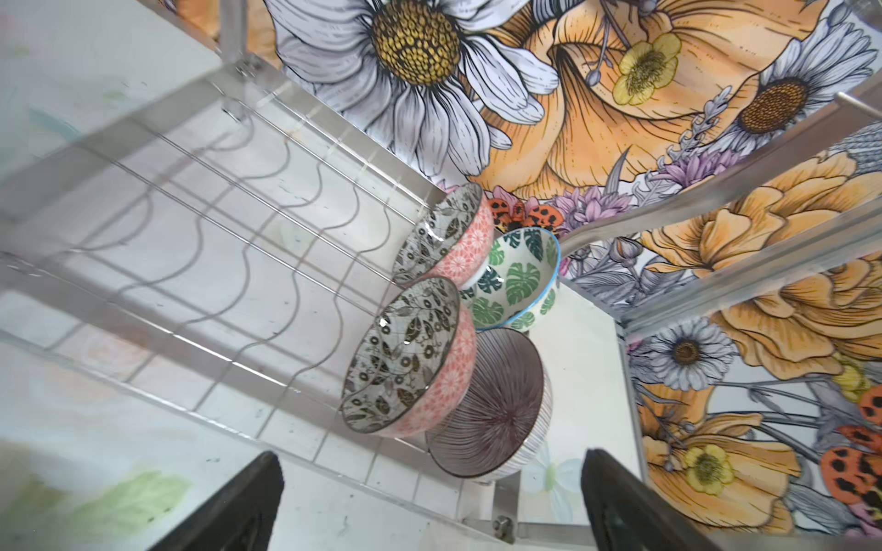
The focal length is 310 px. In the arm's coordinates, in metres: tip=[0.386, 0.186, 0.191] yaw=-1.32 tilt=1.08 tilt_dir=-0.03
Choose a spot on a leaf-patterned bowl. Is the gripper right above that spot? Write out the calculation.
Leaf-patterned bowl: at (512, 295)
Spot straight below the gripper: (315, 484)
Offset right in the picture ≈ 0.175 m
Offset up in the picture ≈ 0.171 m
Picture right, in the arm's axes = (cos(yaw), sin(yaw)) = (cos(-1.32), sin(-1.32)) = (0.248, -0.969)
Picture up, in the arm's axes = (-sin(yaw), cos(yaw)) = (0.969, 0.248)
Move = offset right * picture right + offset up * picture up = 0.175 * (0.248, -0.969) + 0.171 * (0.969, 0.248) = (0.209, -0.127) m
New position = tip + move = (0.386, 0.186) + (0.209, -0.127) = (0.595, 0.059) m
Distance to move = sqrt(0.209^2 + (-0.127)^2) = 0.245 m
Lined up (within 0.02 m)? 0.245 >= 0.02, so no
